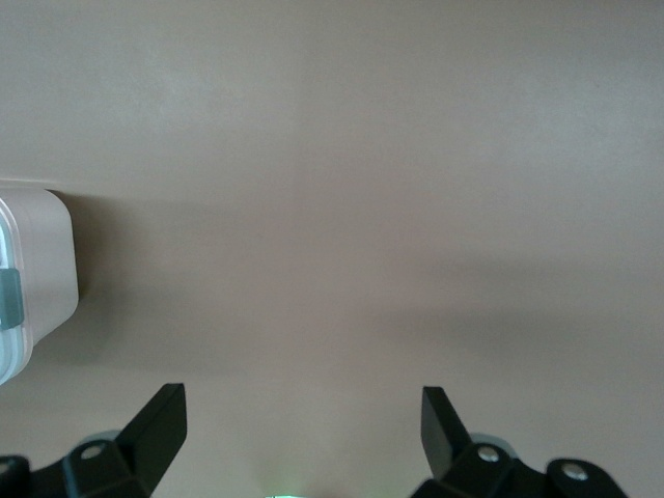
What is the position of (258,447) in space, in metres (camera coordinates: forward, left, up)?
(0.637, 0.121, -0.315)

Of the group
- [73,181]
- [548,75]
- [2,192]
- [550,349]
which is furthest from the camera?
[550,349]

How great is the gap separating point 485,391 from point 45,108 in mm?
739

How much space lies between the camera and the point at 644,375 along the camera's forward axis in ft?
1.975

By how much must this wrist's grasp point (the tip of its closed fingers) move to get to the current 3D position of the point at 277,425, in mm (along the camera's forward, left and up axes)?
(465, 79, -216)

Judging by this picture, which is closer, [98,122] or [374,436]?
[98,122]

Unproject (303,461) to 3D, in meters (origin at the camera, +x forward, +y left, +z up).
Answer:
(0.642, 0.050, -0.339)

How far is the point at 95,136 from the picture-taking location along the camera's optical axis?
534 mm

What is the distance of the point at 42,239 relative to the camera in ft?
1.557

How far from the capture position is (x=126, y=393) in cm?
61.8

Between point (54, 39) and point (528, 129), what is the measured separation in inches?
24.61

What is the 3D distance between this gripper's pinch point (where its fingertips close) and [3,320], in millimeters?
421

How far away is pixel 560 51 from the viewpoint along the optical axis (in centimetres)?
50.7

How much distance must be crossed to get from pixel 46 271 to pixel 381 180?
1.434 ft

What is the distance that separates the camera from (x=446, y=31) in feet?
1.651

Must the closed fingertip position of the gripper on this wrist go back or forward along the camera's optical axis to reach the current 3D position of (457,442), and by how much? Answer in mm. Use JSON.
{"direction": "back", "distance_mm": 44}

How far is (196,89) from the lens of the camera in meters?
0.521

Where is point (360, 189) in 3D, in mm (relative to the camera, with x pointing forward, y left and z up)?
(547, -35, 83)

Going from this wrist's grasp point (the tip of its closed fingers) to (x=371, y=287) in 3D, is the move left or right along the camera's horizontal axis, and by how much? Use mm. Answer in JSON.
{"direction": "right", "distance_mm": 64}

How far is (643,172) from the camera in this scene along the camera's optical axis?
0.538 metres

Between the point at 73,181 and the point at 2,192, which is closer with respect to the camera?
the point at 2,192

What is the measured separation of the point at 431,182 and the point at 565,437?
45.9cm

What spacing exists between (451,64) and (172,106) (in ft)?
1.204

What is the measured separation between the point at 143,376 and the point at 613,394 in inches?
28.38

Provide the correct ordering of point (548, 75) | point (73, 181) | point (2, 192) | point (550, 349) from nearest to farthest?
point (2, 192), point (548, 75), point (73, 181), point (550, 349)

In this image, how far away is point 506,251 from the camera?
0.564 m
